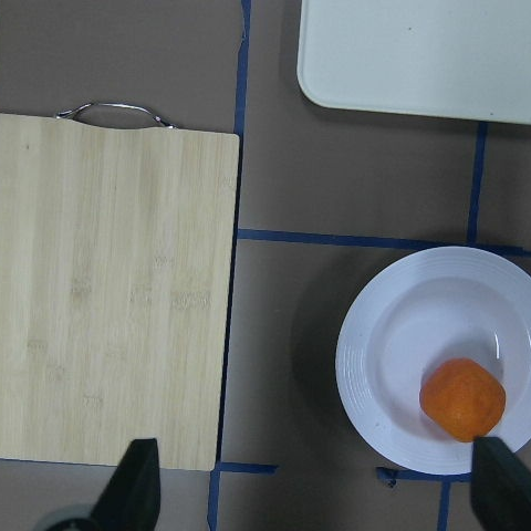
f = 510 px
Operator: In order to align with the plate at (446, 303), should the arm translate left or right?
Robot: right
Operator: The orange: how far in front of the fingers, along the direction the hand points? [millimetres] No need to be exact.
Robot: 293 millimetres
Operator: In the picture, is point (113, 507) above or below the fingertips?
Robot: below
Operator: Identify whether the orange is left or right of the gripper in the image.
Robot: right
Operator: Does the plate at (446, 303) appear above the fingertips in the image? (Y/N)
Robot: Y
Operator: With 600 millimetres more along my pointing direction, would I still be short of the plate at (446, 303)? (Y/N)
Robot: N
